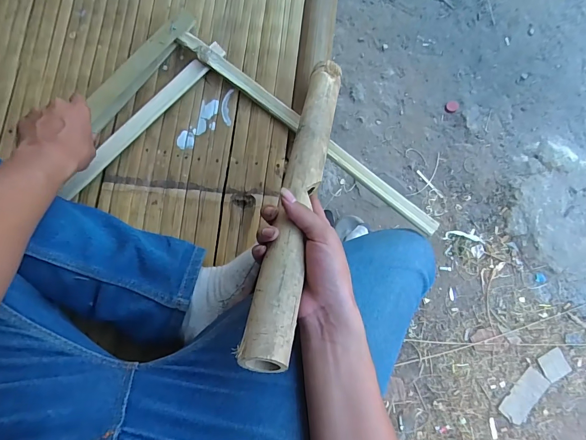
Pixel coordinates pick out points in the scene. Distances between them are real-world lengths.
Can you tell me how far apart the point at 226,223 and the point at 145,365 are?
207 millimetres

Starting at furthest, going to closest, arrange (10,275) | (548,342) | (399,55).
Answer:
1. (399,55)
2. (548,342)
3. (10,275)

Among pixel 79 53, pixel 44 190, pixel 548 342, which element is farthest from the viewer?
pixel 548 342

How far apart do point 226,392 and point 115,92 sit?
439 millimetres

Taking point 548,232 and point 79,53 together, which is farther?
point 548,232

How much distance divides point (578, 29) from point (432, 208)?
84.1cm

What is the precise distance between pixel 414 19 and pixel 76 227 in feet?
4.37

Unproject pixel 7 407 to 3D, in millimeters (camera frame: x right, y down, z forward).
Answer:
(-243, 160, 296)

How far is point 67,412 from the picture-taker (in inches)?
11.99

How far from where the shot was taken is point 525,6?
126.0cm

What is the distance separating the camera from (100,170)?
1.638 feet

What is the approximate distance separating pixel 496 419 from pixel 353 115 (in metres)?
1.05

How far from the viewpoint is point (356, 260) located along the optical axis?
41.5 centimetres

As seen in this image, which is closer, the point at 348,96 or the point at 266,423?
the point at 266,423

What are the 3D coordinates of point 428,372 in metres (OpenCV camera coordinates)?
(0.414, 0.466, 1.064)

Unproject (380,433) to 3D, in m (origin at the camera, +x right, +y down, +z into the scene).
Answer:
(0.076, 0.187, 0.304)

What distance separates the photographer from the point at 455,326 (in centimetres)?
108.6

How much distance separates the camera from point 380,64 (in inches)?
48.64

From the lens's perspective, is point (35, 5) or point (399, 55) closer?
point (35, 5)

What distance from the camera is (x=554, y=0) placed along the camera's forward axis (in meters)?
1.26

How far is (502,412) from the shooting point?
1.05 metres

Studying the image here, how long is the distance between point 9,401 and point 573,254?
54.41 inches

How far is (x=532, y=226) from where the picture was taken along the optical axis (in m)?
1.09
